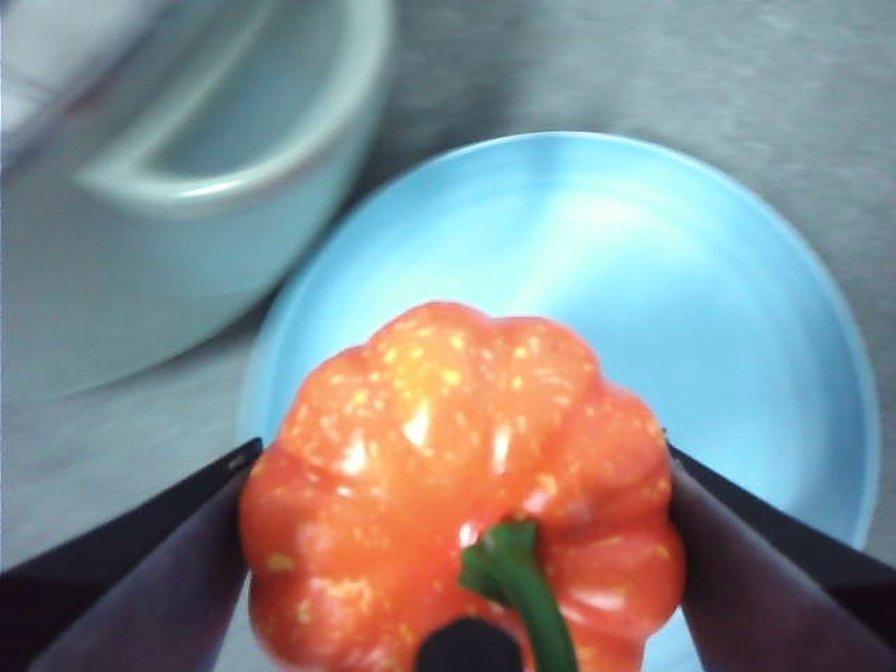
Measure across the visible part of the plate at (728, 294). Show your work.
Actual size ≈ 18.9 cm
Edges: (307, 266), (866, 362)
Apparent size = sqrt((866 - 307)^2 + (362 - 266)^2) = 567 px
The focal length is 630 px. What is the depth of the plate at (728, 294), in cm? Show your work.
Distance from the camera = focal length * actual size / apparent size = 630 * 18.9 / 567 = 21.0 cm
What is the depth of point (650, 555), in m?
0.098
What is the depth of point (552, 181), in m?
0.236
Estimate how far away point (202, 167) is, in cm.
14.5
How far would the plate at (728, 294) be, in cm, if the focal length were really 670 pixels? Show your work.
Distance from the camera = focal length * actual size / apparent size = 670 * 18.9 / 567 = 22.3 cm
